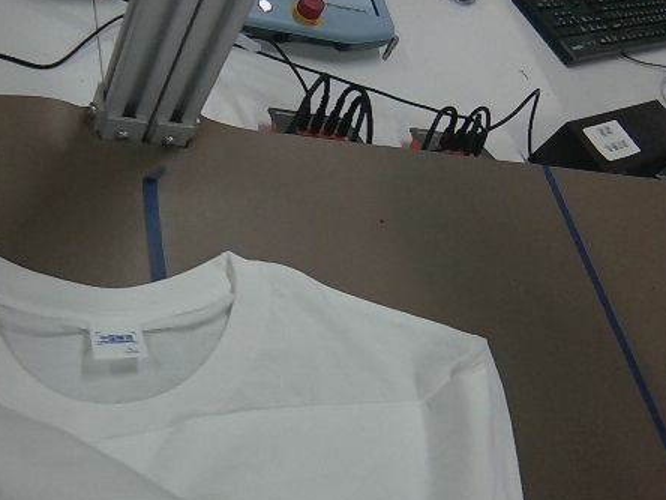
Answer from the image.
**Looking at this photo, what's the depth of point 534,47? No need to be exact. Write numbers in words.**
one thousand fifty-three millimetres

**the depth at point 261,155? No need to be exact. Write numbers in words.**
five hundred thirty-one millimetres

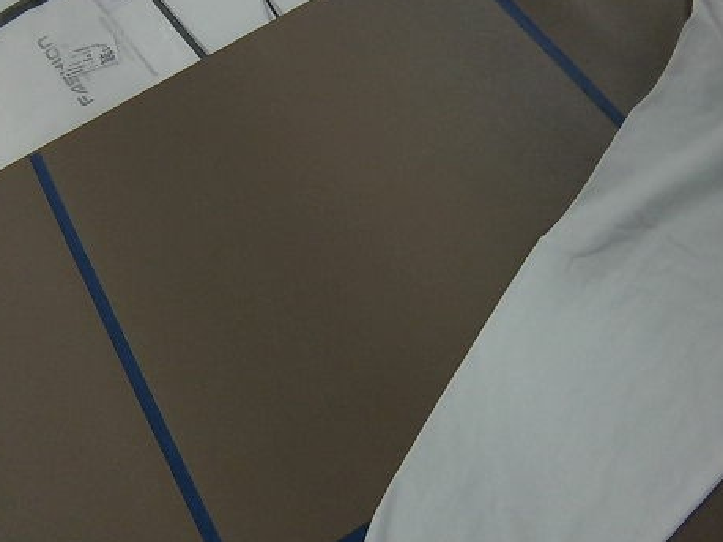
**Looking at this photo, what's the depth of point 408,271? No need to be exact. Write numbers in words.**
five hundred twenty-eight millimetres

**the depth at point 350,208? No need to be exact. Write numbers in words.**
five hundred fifty-three millimetres

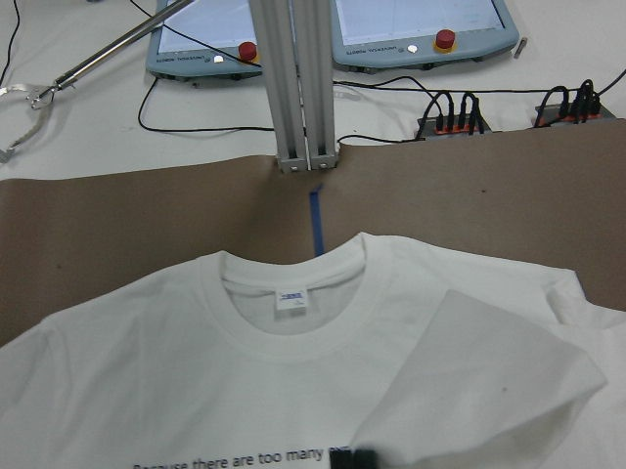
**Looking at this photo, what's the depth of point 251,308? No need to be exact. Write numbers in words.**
four hundred forty-four millimetres

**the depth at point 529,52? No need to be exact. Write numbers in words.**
seven hundred forty-four millimetres

